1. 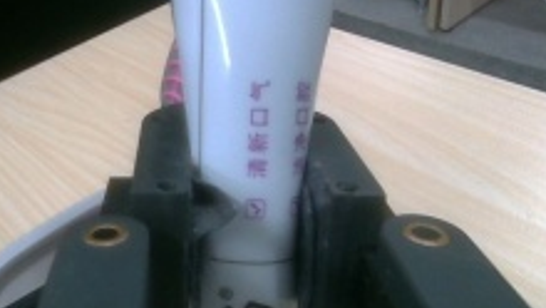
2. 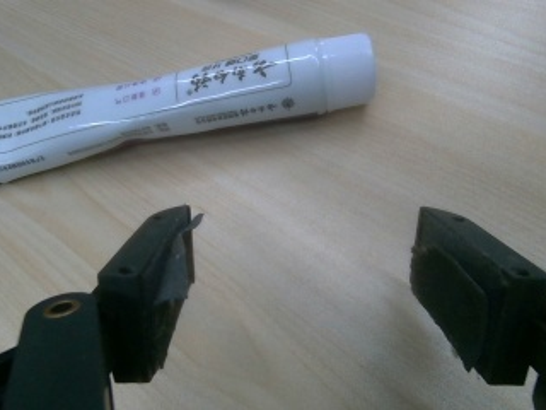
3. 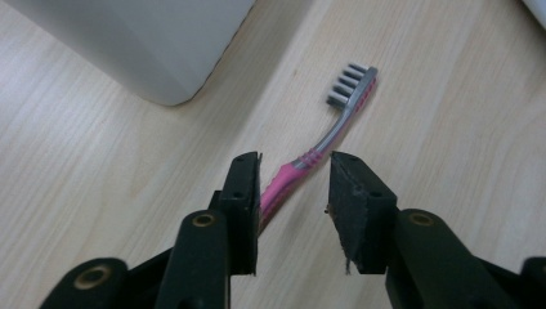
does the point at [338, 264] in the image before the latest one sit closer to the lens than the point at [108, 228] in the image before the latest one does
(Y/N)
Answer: Y
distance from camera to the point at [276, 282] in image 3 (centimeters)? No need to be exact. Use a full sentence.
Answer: From where the picture was taken, the point at [276, 282] in image 3 is about 14 cm away.
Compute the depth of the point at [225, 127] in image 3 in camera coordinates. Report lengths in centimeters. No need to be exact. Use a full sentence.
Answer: In camera coordinates, the point at [225, 127] in image 3 has a depth of 17 cm.
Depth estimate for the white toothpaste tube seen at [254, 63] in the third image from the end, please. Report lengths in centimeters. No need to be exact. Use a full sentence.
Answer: The camera sees the white toothpaste tube seen at [254, 63] in the third image from the end at a depth of 7 cm.
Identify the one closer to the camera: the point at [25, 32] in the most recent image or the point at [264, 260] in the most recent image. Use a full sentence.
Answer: Of the point at [25, 32] in the most recent image and the point at [264, 260] in the most recent image, the lower depth value goes to the point at [264, 260] in the most recent image.
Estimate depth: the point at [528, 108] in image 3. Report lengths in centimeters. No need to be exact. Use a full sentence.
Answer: Along the camera's viewing axis, the point at [528, 108] in image 3 is 14 cm out.
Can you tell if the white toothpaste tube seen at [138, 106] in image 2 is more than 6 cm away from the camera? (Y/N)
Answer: Y
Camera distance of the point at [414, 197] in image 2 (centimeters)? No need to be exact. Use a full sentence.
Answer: The depth of the point at [414, 197] in image 2 is 14 cm.
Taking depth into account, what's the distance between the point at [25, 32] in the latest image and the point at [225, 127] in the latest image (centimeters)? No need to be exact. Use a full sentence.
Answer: As the crow flies, the point at [25, 32] in the latest image to the point at [225, 127] in the latest image is 21 cm.
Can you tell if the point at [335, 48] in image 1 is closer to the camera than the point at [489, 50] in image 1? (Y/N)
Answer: Y
